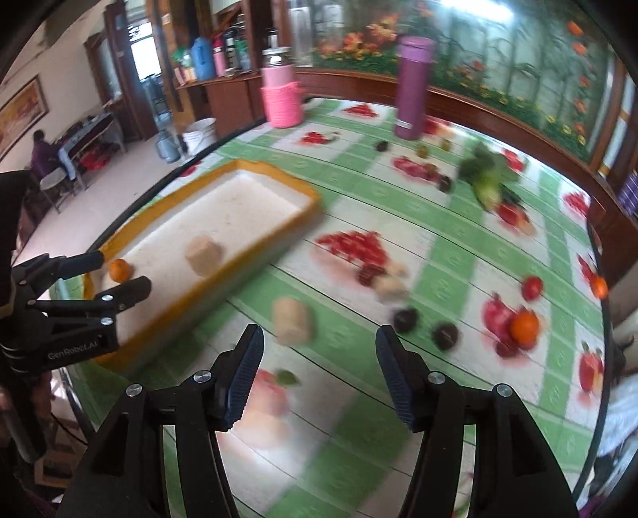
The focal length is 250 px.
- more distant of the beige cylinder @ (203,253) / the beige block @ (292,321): The beige cylinder.
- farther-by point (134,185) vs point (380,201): 151.9 centimeters.
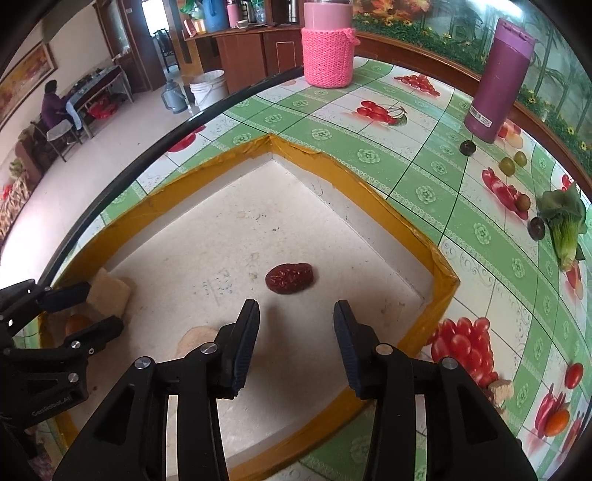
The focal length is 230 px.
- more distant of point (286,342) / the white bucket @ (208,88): The white bucket @ (208,88).
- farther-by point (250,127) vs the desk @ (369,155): 3.4 centimeters.
